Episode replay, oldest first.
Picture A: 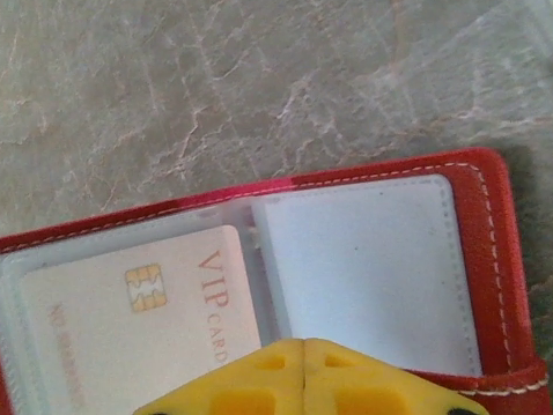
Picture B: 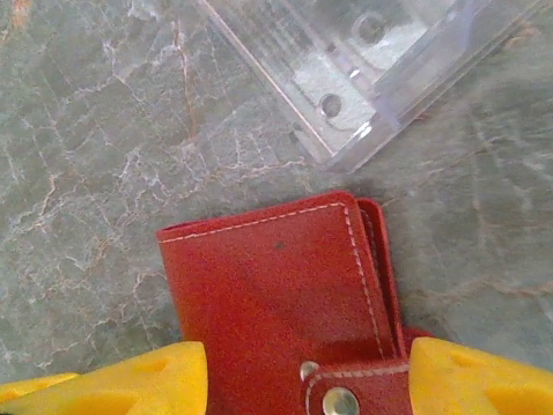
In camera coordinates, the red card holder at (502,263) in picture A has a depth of 8.1 centimeters.
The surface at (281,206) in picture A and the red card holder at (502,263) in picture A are 5.5 centimeters apart.
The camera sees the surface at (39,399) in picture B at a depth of 7.2 centimeters.
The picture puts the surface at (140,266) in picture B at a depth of 18.4 centimeters.
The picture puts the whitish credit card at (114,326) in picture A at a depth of 11.5 centimeters.
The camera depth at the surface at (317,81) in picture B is 13.7 centimeters.
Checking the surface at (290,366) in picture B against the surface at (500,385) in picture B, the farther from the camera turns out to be the surface at (290,366) in picture B.
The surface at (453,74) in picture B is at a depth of 11.9 centimeters.
